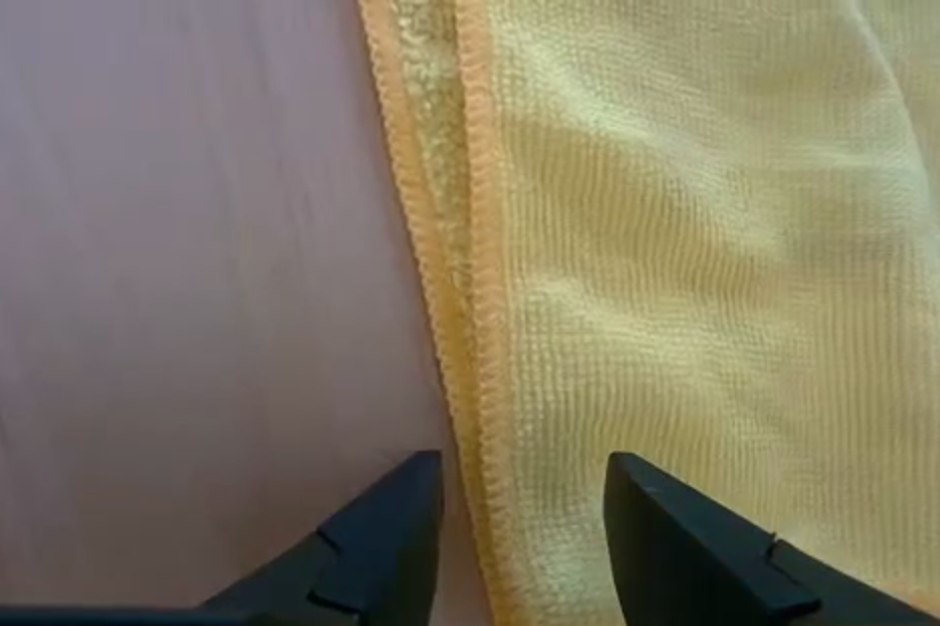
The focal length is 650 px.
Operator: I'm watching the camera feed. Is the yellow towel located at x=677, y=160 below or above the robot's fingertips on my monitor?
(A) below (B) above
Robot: (B) above
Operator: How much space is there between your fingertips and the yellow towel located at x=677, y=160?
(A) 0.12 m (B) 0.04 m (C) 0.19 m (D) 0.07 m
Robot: (D) 0.07 m
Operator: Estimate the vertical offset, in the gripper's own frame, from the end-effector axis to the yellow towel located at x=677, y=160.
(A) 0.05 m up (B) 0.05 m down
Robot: (A) 0.05 m up
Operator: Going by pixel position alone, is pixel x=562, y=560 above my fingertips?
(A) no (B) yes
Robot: (A) no
